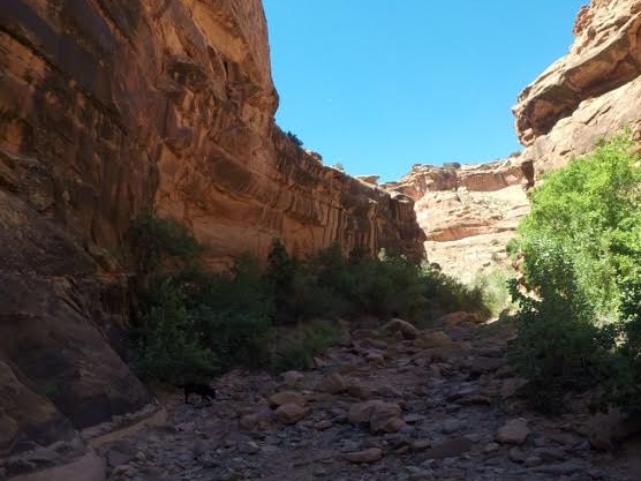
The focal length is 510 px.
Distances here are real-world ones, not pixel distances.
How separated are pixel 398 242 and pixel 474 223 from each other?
27040mm

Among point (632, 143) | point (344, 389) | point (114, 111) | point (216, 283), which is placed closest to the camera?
point (344, 389)

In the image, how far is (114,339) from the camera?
347 inches

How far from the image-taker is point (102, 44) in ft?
33.8

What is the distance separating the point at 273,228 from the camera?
2069 cm

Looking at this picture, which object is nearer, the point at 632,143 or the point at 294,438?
the point at 294,438

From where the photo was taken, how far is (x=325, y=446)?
6.63 meters

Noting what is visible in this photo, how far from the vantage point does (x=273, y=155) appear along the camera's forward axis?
19801mm

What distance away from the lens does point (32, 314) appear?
6482mm

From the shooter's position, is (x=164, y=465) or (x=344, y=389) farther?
(x=344, y=389)

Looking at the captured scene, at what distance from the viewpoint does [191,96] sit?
14.2m

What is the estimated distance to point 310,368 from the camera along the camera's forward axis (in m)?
11.5

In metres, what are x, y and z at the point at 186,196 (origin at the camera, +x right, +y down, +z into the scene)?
(-4.01, -1.31, 15.41)

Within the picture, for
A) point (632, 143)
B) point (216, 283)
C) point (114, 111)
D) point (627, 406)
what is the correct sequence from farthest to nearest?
point (632, 143) > point (216, 283) > point (114, 111) > point (627, 406)

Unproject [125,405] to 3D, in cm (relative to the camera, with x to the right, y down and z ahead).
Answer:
(-267, 226, 702)

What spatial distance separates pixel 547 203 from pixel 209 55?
1249 centimetres

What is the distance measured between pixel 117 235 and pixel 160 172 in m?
2.88

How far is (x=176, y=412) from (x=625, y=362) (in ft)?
21.2

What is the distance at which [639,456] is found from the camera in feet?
16.1

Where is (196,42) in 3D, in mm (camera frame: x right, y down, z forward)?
(-3585, -5736, 14972)

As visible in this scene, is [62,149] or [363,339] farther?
[363,339]

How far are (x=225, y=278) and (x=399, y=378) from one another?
630cm

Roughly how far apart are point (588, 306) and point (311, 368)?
18.9 feet
